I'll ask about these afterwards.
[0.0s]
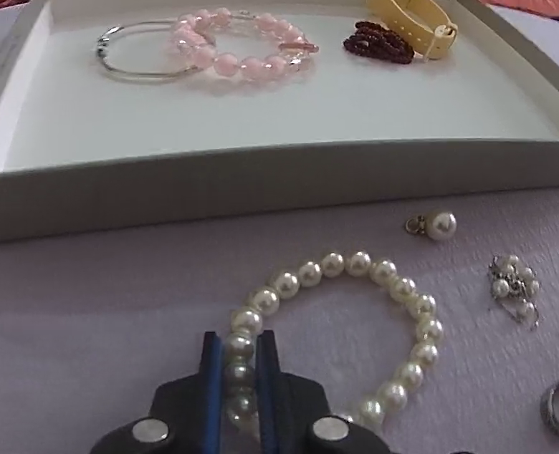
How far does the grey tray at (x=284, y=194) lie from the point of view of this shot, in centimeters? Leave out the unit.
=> 15.7
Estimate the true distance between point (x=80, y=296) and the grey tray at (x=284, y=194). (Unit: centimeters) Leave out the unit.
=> 7.9
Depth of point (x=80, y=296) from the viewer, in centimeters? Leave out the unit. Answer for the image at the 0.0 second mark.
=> 13.4
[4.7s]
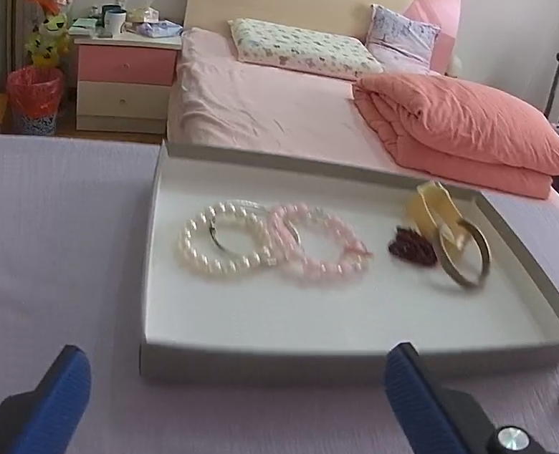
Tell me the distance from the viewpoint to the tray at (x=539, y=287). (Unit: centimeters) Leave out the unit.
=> 33.9
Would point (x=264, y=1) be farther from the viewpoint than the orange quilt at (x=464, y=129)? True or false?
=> true
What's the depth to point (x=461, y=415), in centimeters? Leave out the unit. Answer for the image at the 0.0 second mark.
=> 12.4
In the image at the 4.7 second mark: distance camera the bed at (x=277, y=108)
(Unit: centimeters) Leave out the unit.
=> 139.6
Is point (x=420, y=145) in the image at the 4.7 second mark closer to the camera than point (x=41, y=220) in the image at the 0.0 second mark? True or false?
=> false
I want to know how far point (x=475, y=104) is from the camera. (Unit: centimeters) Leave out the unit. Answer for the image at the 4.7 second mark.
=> 125.2
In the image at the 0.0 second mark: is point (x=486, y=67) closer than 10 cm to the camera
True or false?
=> false
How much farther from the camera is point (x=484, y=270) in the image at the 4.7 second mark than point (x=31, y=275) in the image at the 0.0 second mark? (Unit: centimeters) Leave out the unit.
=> 22.3
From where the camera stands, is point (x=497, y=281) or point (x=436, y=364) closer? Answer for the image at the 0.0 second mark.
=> point (x=436, y=364)
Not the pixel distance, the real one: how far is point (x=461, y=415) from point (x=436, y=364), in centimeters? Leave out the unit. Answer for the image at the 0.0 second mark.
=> 2.0
